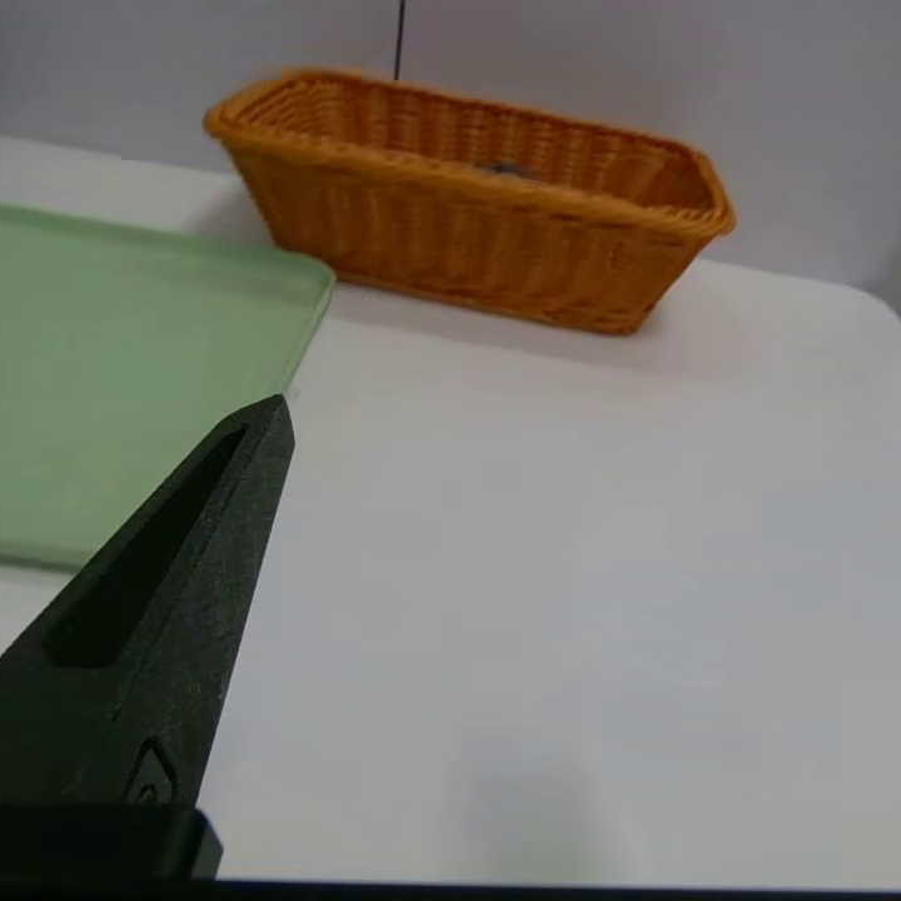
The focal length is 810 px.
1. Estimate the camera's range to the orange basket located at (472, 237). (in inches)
Roughly 17.2 in
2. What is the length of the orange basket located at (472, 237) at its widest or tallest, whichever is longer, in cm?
Roughly 25.8 cm
